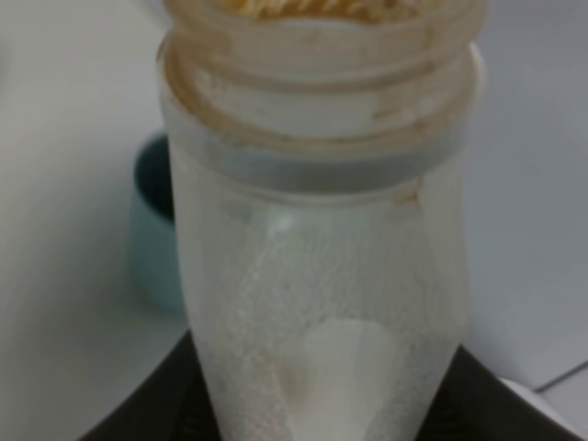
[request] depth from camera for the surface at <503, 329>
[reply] 39.1 centimeters
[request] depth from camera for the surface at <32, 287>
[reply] 33.0 centimeters
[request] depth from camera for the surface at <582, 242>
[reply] 37.0 centimeters
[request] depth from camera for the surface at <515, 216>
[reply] 38.6 centimeters
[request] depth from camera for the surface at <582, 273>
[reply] 37.1 centimeters
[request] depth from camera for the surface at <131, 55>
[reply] 48.0 centimeters
